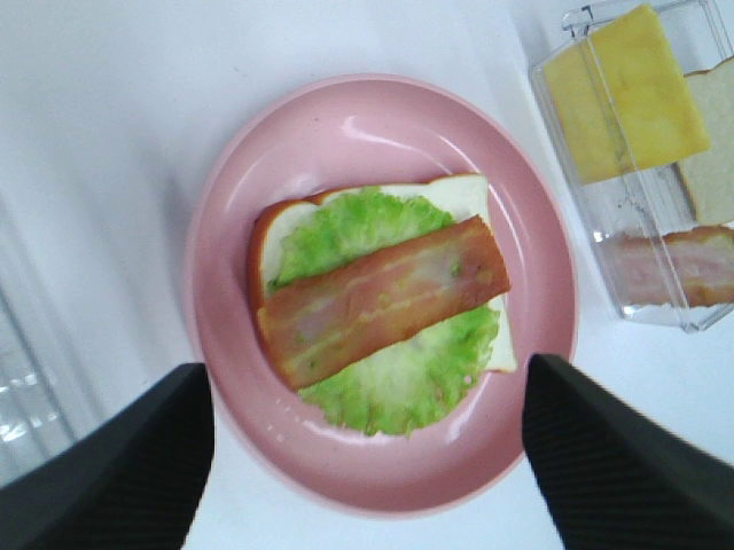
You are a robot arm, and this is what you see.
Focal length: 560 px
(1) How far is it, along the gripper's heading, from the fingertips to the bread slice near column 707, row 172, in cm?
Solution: Looking down the gripper's axis, the fingertips are behind the bread slice near column 707, row 172 by 28.1 cm.
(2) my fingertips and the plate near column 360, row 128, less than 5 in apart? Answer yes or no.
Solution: No
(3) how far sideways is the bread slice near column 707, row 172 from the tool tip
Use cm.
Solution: The side-to-side move that centers the gripper on the bread slice near column 707, row 172 is 23.9 cm right.
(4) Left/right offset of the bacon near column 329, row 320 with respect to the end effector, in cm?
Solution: Relative to the jaws, the side-to-side position of the bacon near column 329, row 320 is 1.4 cm left.
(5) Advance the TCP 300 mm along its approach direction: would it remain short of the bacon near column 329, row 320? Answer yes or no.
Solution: No
